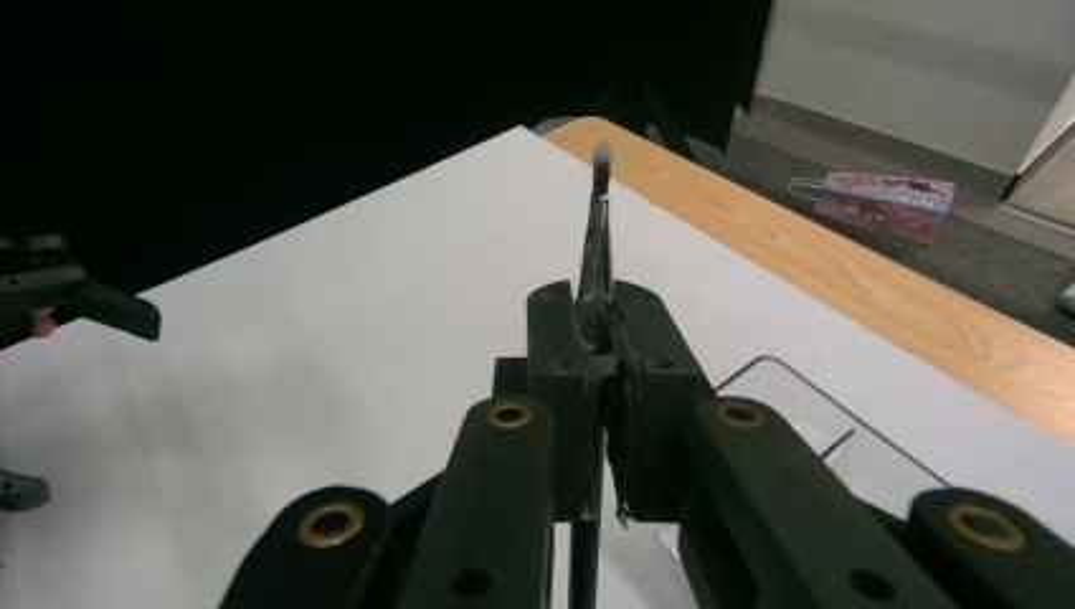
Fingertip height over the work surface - 21 cm
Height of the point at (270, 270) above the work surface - 0 cm
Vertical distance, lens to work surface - 29 cm
